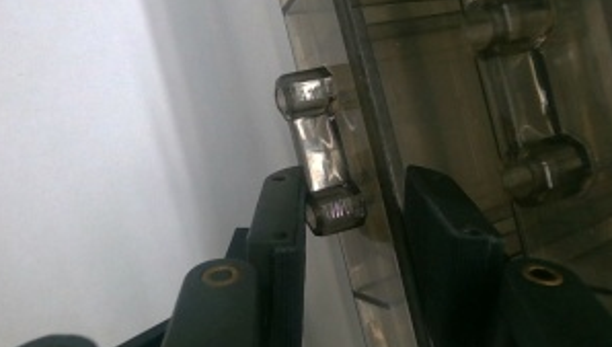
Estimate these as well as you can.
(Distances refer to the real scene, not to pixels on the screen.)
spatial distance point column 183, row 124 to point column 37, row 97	40 mm.
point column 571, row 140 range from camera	73 mm.
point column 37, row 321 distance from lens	121 mm.
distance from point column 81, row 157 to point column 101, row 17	42 mm.
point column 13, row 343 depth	119 mm.
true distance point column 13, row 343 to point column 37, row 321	8 mm.
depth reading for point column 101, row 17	132 mm.
